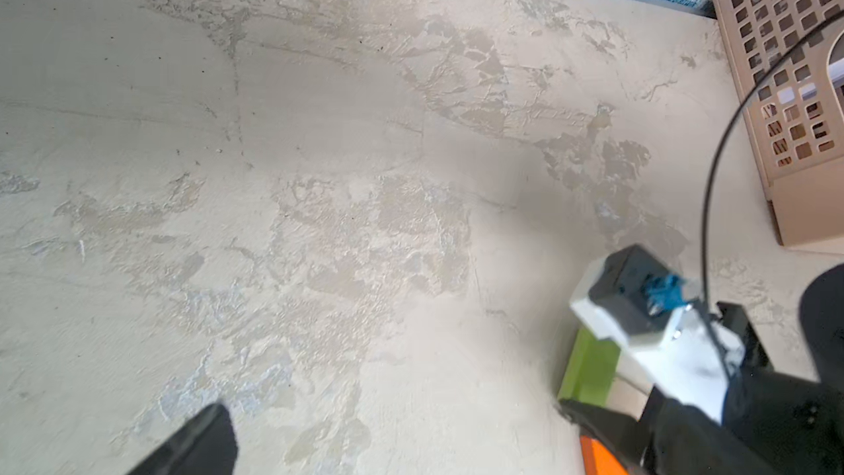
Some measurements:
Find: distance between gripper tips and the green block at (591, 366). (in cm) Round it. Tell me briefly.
Approximately 25 cm.
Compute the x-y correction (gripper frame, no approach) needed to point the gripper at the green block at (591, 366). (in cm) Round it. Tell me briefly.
You'd move 9 cm right and 17 cm down.
